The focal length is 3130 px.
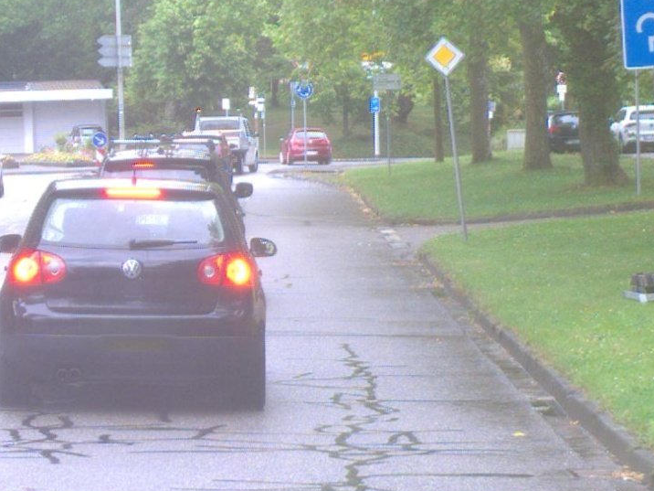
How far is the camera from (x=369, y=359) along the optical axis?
80.4ft

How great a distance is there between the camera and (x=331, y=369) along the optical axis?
77.1 ft

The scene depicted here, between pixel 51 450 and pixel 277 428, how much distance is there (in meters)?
1.85

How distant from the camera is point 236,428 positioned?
18846mm

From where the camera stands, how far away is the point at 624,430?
1816 cm

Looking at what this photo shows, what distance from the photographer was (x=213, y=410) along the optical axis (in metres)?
20.1

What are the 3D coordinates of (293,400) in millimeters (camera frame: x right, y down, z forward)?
(-221, 1028, 20995)

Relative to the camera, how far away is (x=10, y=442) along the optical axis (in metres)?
17.9

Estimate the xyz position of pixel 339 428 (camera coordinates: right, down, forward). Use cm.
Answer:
(7, 109, 1876)

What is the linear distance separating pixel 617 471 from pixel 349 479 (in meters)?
1.49

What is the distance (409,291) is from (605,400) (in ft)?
53.1

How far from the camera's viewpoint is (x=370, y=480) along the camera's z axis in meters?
15.8

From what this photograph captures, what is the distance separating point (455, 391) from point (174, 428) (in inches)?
145

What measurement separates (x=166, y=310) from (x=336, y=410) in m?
1.59

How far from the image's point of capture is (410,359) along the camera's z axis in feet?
80.3

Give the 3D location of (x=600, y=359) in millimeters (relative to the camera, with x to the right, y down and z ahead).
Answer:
(1893, 783, 21730)

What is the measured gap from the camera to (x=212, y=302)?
63.6 feet
